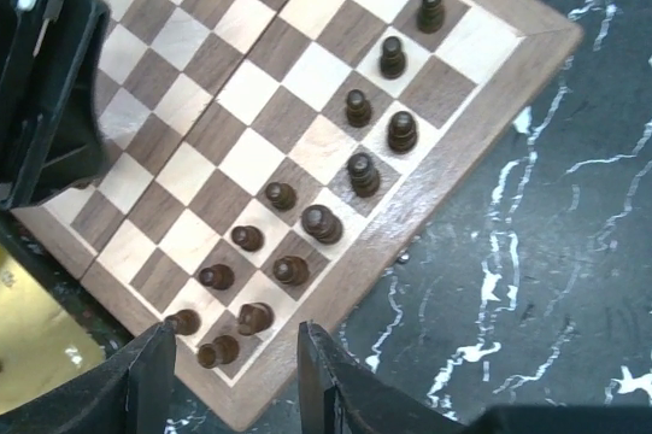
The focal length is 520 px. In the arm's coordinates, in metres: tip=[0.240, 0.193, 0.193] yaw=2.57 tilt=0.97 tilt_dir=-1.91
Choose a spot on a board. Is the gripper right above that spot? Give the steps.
Board: at (151, 220)
Spot straight below the gripper: (333, 317)
Gap right in the image ≈ -0.108 m
Gap up in the image ≈ 0.061 m
Image right, in the arm's axes = (cos(yaw), sin(yaw)) = (cos(2.57), sin(2.57)) = (-0.841, 0.541)
Image up, in the arm's axes = (-sin(yaw), cos(yaw)) = (-0.541, -0.841)
Move = gap right * image right + gap up * image up = -0.108 * (-0.841, 0.541) + 0.061 * (-0.541, -0.841) = (0.058, -0.110) m
Goal = tip + move = (0.240, 0.193) + (0.058, -0.110) = (0.298, 0.083) m
Length of the move = sqrt(0.058^2 + (-0.110)^2) = 0.124 m
Lined up (within 0.02 m)? 0.124 >= 0.02, so no
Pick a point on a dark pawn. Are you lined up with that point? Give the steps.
Dark pawn: at (392, 53)
Spot straight below the gripper: (333, 317)
Gap right in the image ≈ 0.040 m
Gap up in the image ≈ 0.135 m
Image right, in the arm's axes = (cos(yaw), sin(yaw)) = (cos(2.57), sin(2.57)) = (-0.841, 0.541)
Image up, in the arm's axes = (-sin(yaw), cos(yaw)) = (-0.541, -0.841)
Move = gap right * image right + gap up * image up = 0.040 * (-0.841, 0.541) + 0.135 * (-0.541, -0.841) = (-0.107, -0.092) m
Goal = tip + move = (0.240, 0.193) + (-0.107, -0.092) = (0.133, 0.101) m
Length of the move = sqrt((-0.107)^2 + (-0.092)^2) = 0.141 m
Lined up (within 0.02 m)? 0.141 >= 0.02, so no
